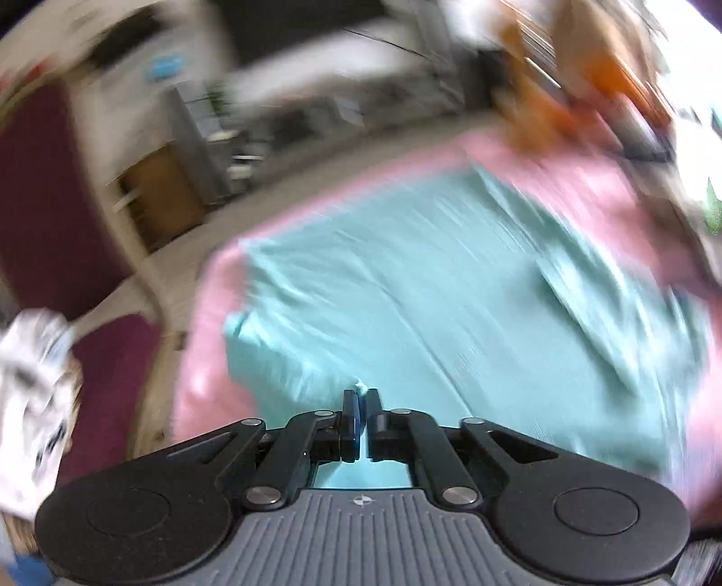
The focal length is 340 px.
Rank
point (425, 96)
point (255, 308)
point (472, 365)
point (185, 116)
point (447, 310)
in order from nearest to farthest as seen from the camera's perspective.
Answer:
point (472, 365) < point (447, 310) < point (255, 308) < point (185, 116) < point (425, 96)

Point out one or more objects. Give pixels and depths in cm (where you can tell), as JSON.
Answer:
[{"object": "teal T-shirt", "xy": [451, 315], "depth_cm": 29.8}, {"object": "maroon chair", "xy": [54, 203]}, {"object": "pink blanket", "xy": [203, 360], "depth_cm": 32.9}]

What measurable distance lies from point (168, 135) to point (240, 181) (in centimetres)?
66.9

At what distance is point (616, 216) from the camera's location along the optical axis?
36.0 centimetres

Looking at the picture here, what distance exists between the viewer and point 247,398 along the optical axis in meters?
0.282

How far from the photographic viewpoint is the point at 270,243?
18.87 inches

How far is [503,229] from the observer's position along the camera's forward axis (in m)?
0.378

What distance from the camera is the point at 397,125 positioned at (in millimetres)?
2145

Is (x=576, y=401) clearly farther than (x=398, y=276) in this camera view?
No

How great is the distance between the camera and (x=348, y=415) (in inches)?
4.33

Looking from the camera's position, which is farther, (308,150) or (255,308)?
(308,150)

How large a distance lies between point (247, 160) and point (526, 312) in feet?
7.619

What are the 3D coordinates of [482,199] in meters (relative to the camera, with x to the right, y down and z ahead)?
(0.169, -0.169, 0.440)

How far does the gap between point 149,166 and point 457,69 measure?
2.273m

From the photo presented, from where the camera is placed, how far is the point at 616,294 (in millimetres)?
262

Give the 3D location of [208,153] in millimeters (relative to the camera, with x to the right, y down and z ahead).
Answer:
(-1040, -1090, 1867)

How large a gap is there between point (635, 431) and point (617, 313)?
12.1 cm

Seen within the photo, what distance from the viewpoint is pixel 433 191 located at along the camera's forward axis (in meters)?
0.486
